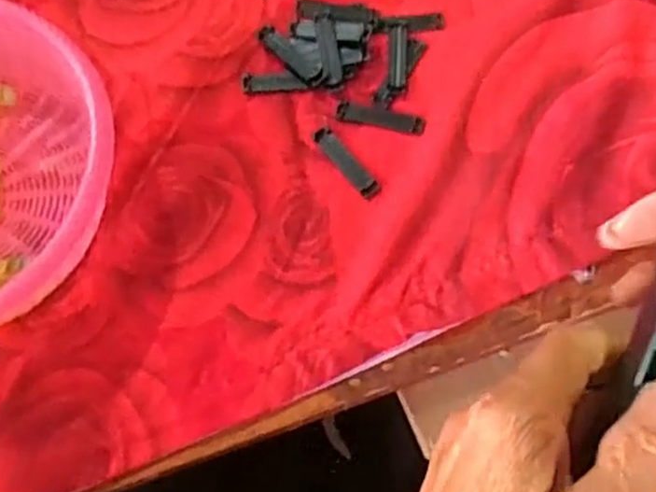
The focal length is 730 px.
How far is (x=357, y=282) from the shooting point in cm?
35.1

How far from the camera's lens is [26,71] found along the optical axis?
0.40 meters

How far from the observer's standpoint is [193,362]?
344mm

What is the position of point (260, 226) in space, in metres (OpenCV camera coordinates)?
(-0.032, -0.009, 0.369)

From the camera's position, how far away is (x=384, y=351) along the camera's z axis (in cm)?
33.5

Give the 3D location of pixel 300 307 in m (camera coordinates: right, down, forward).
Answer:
(-0.012, 0.029, 0.352)

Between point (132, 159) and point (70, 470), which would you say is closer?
point (70, 470)

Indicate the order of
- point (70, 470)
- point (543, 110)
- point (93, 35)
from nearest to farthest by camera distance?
point (70, 470)
point (543, 110)
point (93, 35)

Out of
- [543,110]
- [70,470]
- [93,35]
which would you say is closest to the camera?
[70,470]

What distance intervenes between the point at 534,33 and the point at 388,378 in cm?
20.1

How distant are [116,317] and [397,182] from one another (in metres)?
0.15

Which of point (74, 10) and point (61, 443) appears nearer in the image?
point (61, 443)

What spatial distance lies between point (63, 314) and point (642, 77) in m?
0.31

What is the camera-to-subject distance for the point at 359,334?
1.116 ft

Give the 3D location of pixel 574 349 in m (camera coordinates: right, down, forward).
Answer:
(0.082, 0.034, 0.237)

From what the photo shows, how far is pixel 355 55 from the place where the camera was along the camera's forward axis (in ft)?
1.29

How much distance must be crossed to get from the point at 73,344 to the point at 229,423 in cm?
8.0

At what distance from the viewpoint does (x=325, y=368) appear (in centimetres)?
33.5

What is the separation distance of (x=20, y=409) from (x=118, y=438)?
46mm

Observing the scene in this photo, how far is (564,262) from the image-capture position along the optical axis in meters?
0.34

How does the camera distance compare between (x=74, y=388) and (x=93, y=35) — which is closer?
(x=74, y=388)

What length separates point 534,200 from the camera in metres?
0.36

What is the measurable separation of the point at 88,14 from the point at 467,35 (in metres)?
0.21
